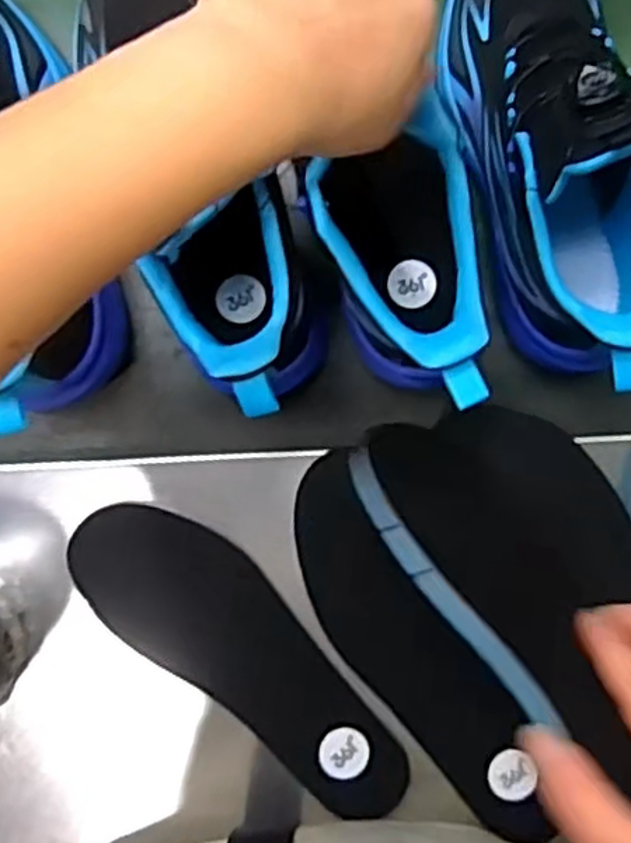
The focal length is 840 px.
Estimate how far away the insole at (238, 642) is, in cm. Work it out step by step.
Opposite edges: (85, 519), (407, 784)
Actual size ≈ 23.1 cm
Apparent size = √((407 - 85)² + (784 - 519)²) = 417 px
Distance from the camera = focal length · actual size / apparent size = 840 · 23.1 / 417 = 46.5 cm
